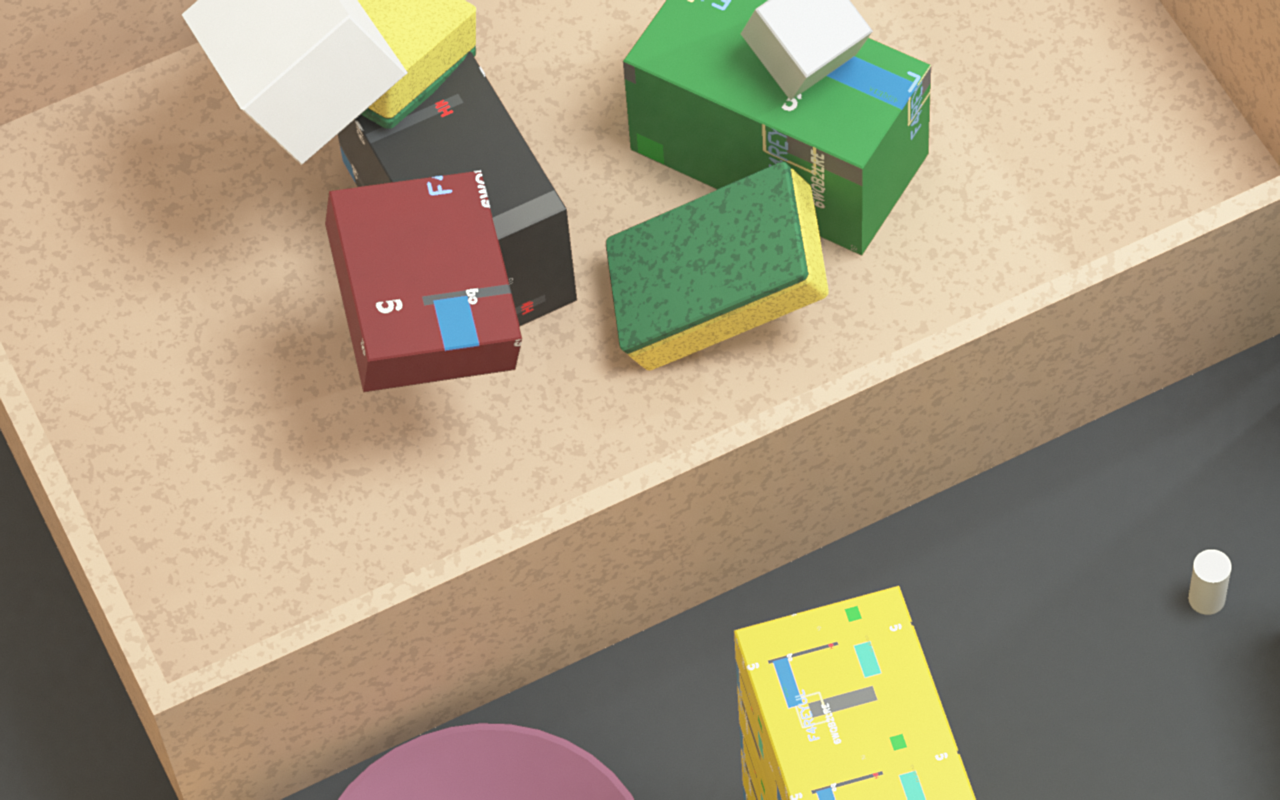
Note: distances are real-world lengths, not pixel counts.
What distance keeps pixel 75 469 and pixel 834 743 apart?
0.462m

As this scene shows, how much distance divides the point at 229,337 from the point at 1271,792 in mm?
521

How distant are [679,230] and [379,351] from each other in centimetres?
17.9

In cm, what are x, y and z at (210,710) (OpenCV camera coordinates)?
(-17.6, 12.7, 155.7)

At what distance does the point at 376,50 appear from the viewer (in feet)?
5.477

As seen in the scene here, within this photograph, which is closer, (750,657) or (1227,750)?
(750,657)

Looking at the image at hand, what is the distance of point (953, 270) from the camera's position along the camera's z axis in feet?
5.801

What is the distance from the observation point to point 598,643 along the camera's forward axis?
65.84 inches

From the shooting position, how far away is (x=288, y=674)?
1564mm

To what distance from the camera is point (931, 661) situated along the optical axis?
5.472 feet

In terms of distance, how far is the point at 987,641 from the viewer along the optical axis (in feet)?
5.484

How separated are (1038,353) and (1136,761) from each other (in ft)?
0.594

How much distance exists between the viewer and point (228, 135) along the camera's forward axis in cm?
182.7

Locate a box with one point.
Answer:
[422,281]

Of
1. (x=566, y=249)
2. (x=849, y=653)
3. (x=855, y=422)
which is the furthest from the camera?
(x=566, y=249)

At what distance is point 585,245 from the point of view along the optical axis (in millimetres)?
1785

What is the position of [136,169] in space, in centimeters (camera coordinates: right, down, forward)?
(-24.1, -11.0, 182.0)

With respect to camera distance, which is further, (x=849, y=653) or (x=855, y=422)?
(x=855, y=422)
